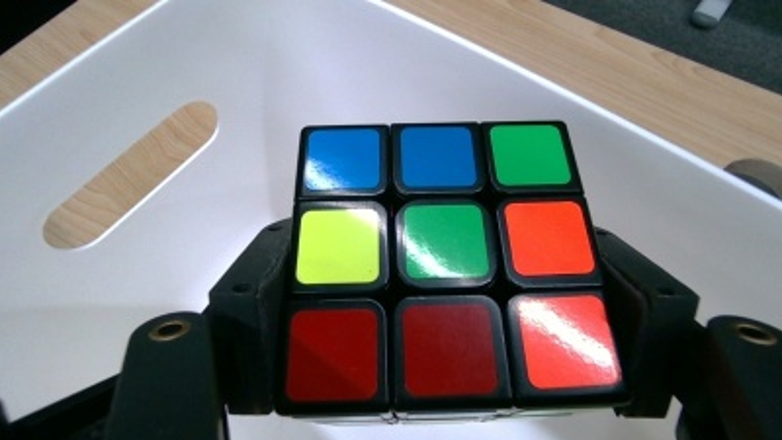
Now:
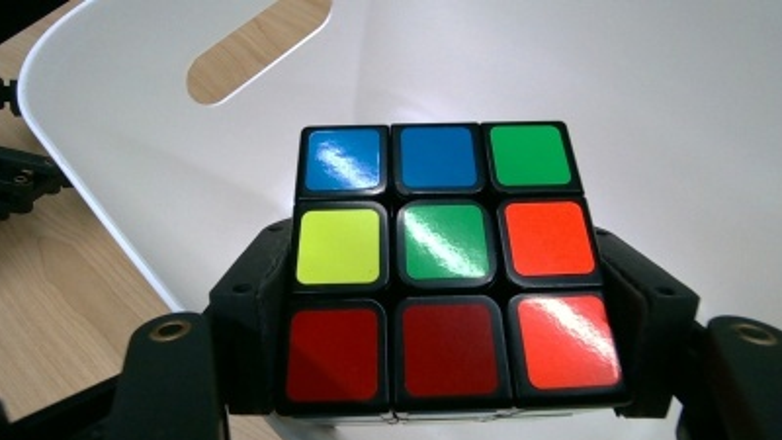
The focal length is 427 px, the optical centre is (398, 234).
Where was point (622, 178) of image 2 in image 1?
hidden
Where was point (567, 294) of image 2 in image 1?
moved
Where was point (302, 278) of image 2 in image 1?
moved
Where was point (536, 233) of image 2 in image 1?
moved
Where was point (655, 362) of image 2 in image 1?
on the gripper
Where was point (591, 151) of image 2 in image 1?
hidden
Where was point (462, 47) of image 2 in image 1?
hidden
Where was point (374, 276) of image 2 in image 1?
moved
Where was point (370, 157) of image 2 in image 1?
moved
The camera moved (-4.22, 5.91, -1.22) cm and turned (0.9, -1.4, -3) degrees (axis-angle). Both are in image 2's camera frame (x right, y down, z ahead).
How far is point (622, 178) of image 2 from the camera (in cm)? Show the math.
Match in image 1: hidden, so can't triangulate
Depth by eye ≈ 21.1 cm
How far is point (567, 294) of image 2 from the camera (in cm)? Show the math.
Match in image 1: it moved, so can't triangulate
Depth by eye ≈ 7.4 cm
